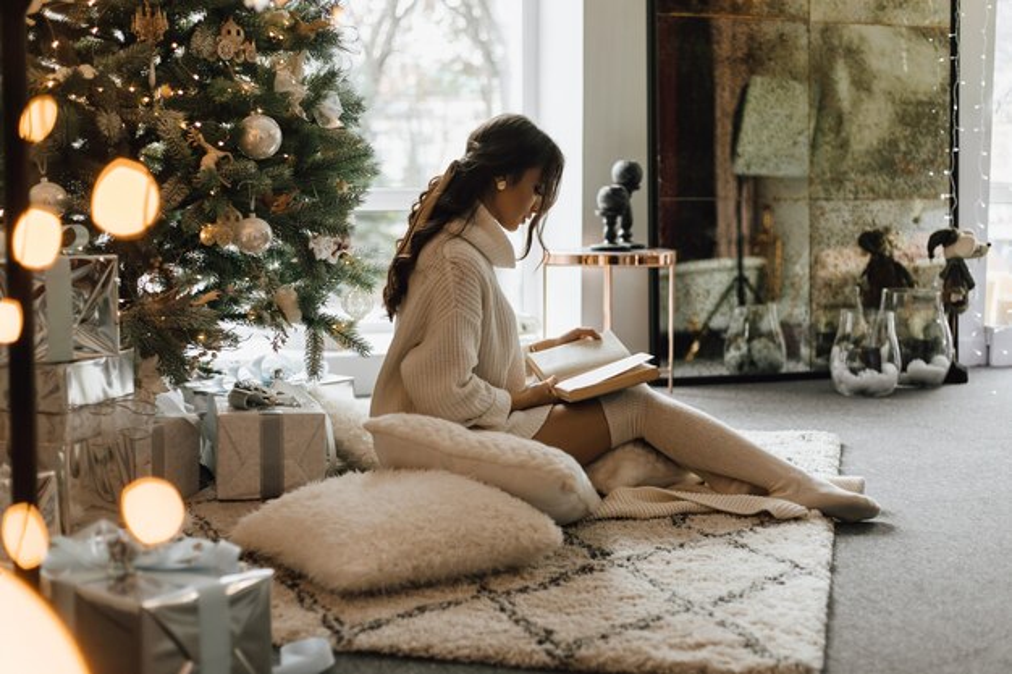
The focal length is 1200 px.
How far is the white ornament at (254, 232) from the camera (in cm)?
259.6
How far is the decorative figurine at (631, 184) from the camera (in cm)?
396.9
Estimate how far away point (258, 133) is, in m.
2.60
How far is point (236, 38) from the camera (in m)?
2.67
